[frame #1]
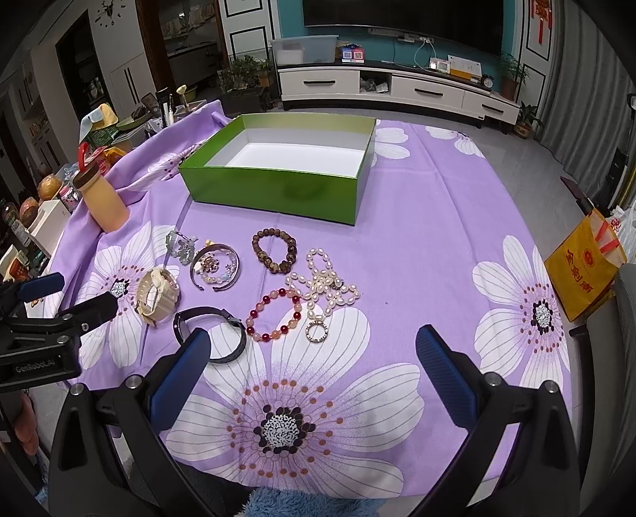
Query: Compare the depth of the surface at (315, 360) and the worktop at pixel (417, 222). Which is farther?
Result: The worktop at pixel (417, 222).
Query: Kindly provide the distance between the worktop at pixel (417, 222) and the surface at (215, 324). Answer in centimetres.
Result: 28.4 centimetres.
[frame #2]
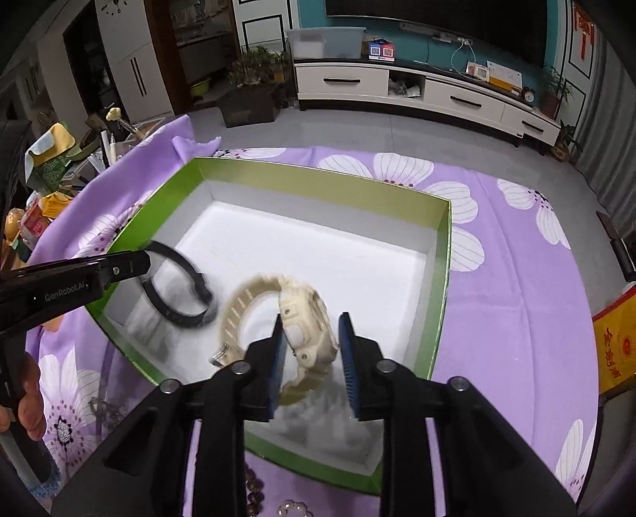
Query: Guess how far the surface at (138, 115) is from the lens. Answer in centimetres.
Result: 189.5 centimetres.
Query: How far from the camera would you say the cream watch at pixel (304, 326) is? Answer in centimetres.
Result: 10.1 centimetres.
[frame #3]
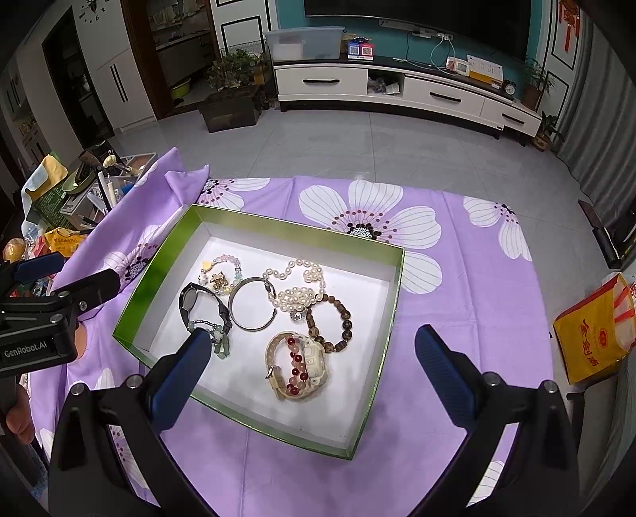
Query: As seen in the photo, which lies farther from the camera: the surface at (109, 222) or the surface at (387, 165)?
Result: The surface at (387, 165).
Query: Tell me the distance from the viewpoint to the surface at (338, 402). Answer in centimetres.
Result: 22.2 centimetres.
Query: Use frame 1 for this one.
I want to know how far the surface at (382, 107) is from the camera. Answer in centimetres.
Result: 159.2 centimetres.
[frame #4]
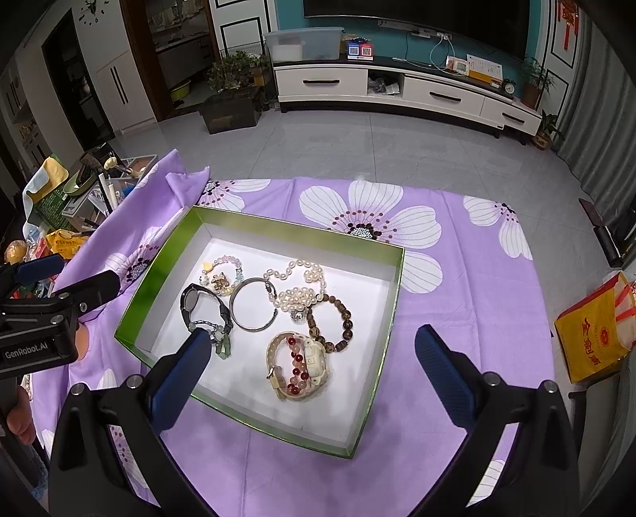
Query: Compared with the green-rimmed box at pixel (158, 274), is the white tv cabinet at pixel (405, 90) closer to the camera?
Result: No.
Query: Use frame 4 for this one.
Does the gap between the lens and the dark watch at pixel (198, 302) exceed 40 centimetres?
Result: No.
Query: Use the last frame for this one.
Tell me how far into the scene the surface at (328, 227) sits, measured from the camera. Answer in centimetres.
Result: 35.4 centimetres.
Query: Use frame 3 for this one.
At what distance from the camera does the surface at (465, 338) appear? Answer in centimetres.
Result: 24.6 centimetres.
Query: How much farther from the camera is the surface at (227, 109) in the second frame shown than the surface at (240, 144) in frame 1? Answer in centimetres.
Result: 88.9 centimetres.
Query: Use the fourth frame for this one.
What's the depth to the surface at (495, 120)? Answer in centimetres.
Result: 119.4 centimetres.
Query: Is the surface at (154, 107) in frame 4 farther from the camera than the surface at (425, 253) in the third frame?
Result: Yes.
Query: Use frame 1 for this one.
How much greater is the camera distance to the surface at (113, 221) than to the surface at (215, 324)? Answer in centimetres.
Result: 9.9 centimetres.
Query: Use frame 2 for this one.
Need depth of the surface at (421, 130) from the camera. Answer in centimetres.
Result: 127.6 centimetres.
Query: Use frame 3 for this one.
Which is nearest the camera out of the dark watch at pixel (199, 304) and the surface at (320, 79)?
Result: The dark watch at pixel (199, 304).
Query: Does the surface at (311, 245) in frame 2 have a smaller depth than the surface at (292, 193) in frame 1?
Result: Yes.
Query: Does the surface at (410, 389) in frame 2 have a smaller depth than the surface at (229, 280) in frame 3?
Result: Yes.
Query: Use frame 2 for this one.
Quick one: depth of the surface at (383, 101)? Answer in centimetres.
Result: 131.1 centimetres.
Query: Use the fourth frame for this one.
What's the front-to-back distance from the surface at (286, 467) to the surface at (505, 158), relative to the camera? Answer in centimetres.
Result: 99.7 centimetres.
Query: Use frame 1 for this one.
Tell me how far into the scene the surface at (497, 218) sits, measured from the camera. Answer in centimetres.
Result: 31.0 centimetres.
